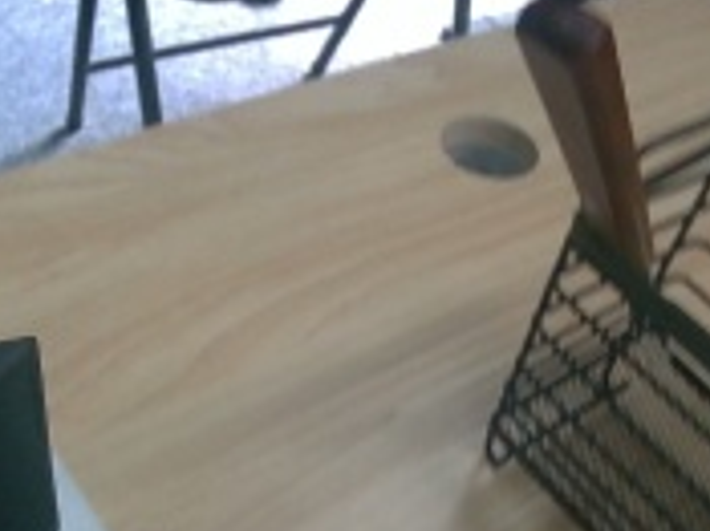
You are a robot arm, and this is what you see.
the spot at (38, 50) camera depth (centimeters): 146.9
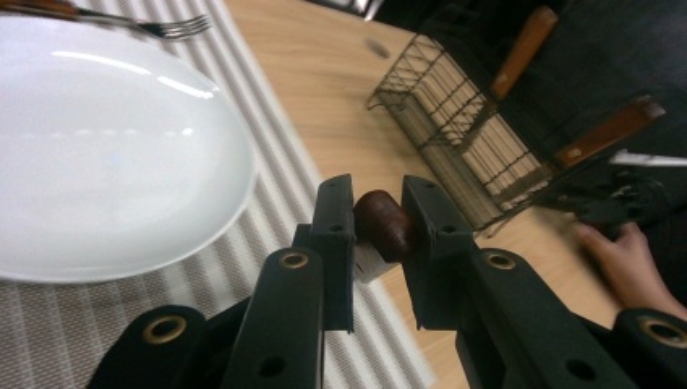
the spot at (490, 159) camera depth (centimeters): 54.3
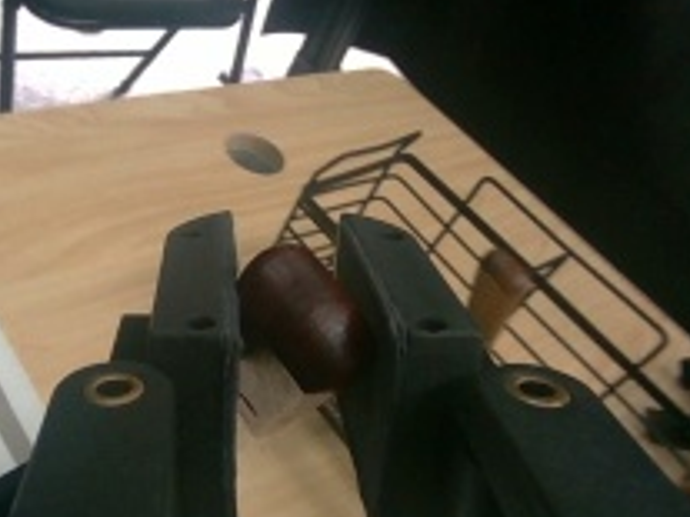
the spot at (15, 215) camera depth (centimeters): 41.7
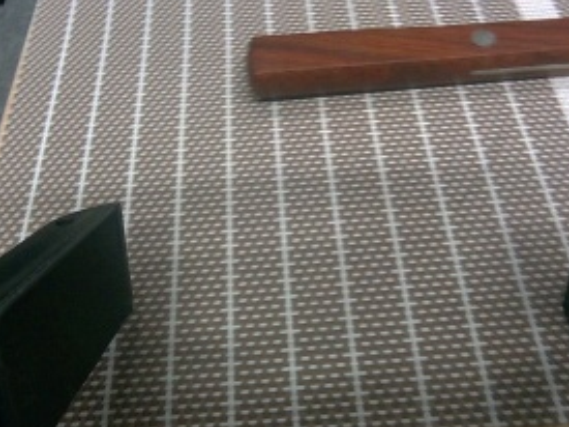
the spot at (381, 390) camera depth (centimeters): 8.9
